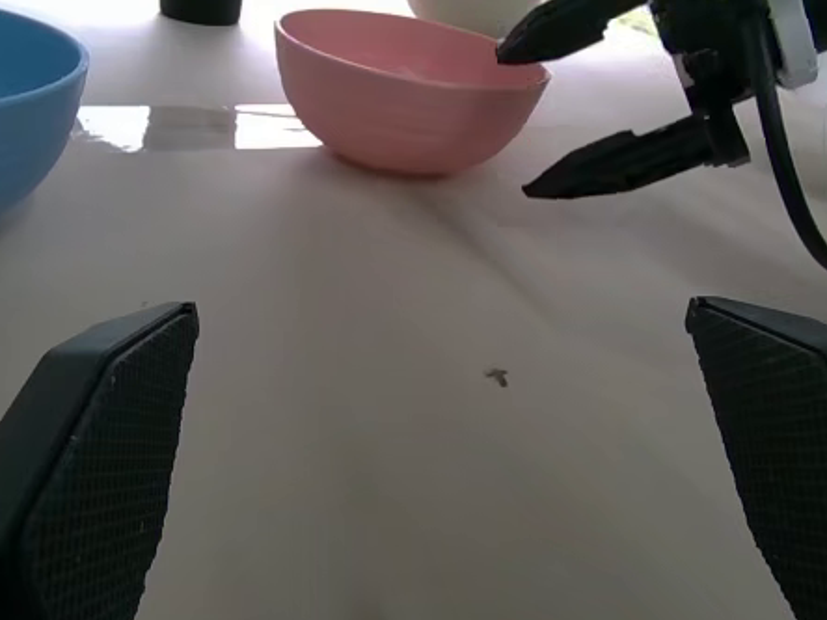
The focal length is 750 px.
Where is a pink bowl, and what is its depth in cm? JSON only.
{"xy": [401, 94], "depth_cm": 28.3}
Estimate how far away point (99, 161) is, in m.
0.299
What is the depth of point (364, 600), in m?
0.142
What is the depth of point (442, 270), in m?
0.266
